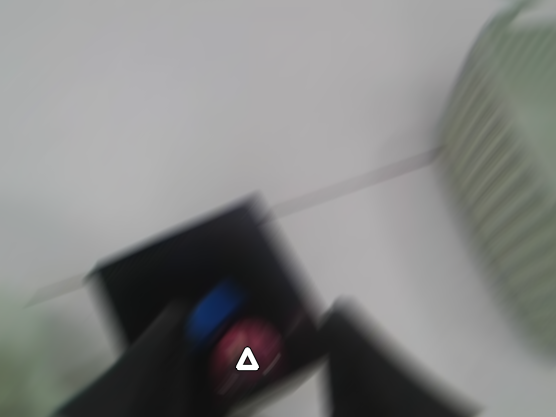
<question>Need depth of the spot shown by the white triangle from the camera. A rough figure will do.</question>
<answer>About 17 centimeters from the camera.</answer>
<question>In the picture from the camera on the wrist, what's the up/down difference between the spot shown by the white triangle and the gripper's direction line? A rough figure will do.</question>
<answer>Go 4 centimeters down.</answer>
